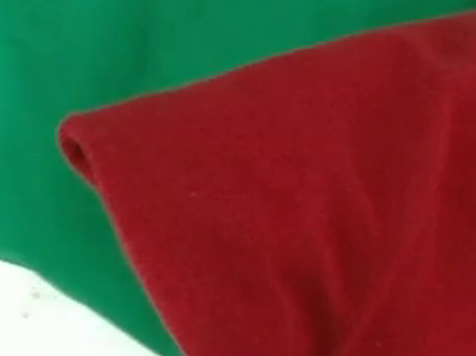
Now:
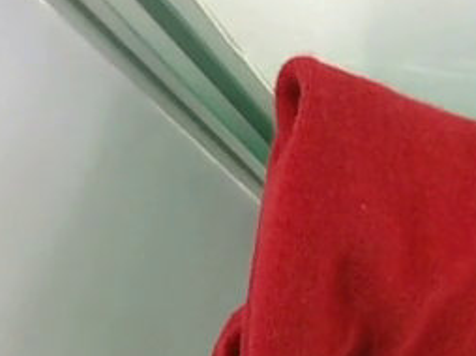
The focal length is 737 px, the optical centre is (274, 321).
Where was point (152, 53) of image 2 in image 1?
out of view
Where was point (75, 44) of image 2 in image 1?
out of view
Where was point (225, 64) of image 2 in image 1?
out of view
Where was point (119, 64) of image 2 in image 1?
out of view
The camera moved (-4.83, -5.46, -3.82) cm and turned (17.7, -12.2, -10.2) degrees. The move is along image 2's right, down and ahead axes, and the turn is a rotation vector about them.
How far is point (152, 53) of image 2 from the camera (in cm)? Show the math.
In image 1: out of view, so can't triangulate
Depth by eye ≈ 28.4 cm
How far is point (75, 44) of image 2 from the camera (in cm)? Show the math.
In image 1: out of view, so can't triangulate
Depth by eye ≈ 26.5 cm
